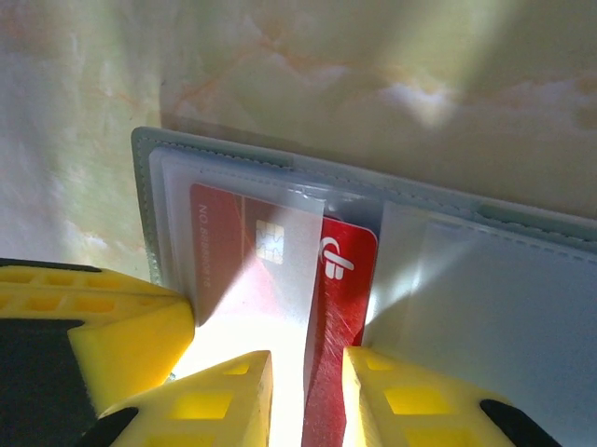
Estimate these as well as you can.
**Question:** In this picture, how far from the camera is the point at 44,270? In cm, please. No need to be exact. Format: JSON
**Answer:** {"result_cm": 12}

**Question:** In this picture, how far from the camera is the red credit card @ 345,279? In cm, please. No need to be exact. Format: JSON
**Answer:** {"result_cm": 9}

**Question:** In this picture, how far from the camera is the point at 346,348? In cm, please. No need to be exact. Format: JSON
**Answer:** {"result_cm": 9}

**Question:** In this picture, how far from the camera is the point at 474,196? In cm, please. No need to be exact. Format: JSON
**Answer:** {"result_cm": 7}

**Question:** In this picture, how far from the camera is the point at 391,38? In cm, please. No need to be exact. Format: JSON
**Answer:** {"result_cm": 7}

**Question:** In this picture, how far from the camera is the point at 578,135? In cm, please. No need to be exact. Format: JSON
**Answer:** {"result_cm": 6}

